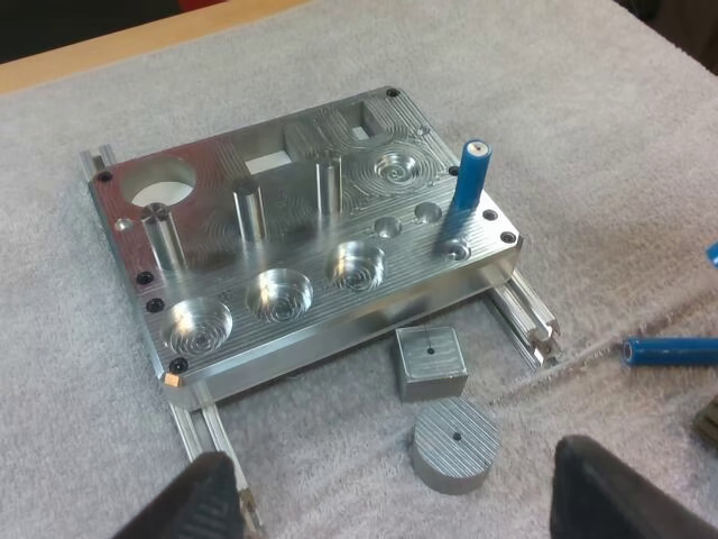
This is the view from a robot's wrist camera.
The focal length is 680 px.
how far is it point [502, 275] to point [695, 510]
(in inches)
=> approx 7.2 inches
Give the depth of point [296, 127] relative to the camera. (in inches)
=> Roughly 20.0 inches.
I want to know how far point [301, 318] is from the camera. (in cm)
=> Around 41.0 centimetres.
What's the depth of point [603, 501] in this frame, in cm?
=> It's 8.6 centimetres away.
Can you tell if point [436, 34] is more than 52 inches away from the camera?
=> No.
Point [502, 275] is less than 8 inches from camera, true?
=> No.
